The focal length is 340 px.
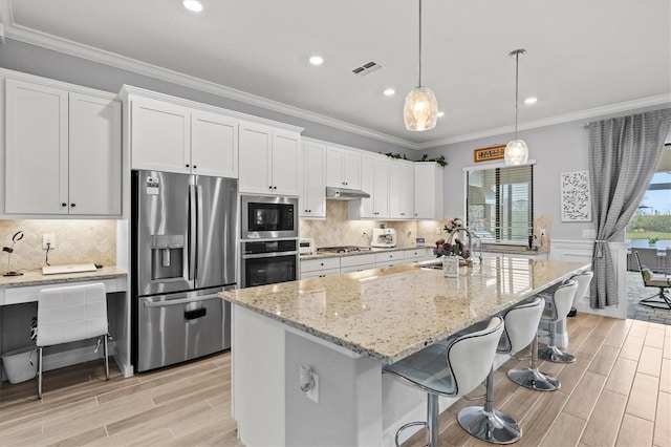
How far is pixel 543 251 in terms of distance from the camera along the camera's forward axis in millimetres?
5020

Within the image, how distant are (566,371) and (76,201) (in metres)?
4.51

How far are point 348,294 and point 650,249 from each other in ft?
17.3

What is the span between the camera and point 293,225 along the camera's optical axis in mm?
3992

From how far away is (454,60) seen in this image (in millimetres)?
3293

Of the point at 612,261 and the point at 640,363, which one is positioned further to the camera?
the point at 612,261

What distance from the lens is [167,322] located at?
120 inches

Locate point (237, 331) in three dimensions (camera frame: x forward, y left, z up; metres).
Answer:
(2.00, 0.58, -0.64)

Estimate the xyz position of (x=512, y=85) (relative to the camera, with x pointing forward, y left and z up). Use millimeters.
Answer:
(3875, -2030, 1584)

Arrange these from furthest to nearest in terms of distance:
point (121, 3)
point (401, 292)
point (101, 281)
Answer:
point (101, 281) > point (121, 3) > point (401, 292)

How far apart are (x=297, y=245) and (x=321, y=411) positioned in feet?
8.87

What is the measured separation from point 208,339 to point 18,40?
9.96 ft

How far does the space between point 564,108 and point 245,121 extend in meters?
4.27

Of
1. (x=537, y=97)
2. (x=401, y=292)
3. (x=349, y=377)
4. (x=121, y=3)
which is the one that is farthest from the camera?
(x=537, y=97)

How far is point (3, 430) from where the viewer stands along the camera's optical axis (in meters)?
2.12

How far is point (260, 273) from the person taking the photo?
12.0 ft

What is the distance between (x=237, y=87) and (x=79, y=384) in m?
3.28

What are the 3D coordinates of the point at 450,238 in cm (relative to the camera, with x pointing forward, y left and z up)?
(272, -93, -12)

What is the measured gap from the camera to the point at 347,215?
5.50 m

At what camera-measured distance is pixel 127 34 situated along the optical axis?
283cm

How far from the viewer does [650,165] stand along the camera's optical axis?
13.9 feet

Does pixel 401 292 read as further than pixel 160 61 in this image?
No

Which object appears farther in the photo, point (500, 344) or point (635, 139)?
point (635, 139)
